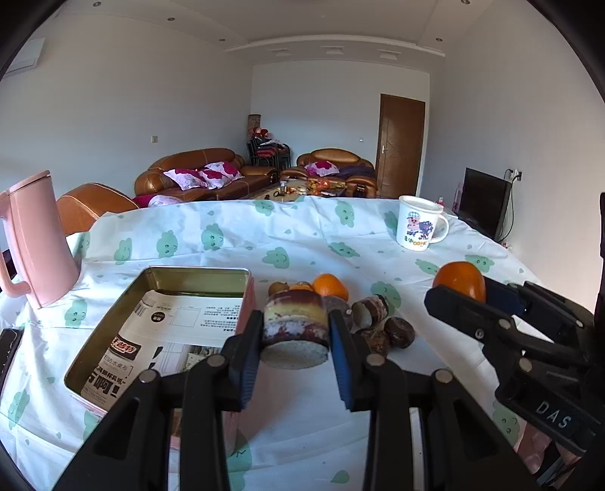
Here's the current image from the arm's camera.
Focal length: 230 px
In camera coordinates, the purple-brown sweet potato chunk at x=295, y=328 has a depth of 0.1m.
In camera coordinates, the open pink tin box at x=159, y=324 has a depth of 0.2m.
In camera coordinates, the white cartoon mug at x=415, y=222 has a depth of 0.4m.
